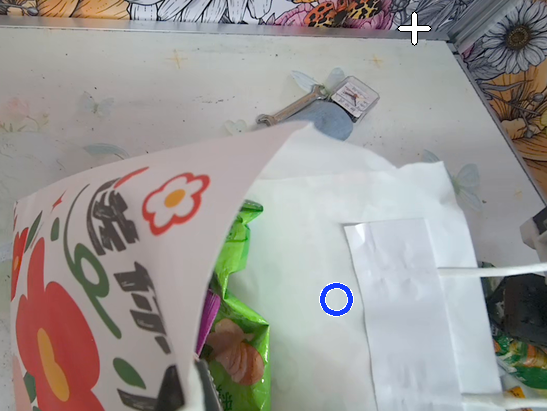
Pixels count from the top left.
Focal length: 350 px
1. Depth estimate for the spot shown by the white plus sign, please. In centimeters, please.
It's 81.1 cm away.
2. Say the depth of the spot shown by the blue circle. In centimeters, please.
About 25.4 cm.
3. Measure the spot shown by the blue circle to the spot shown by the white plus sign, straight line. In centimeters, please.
Approximately 73.1 cm.
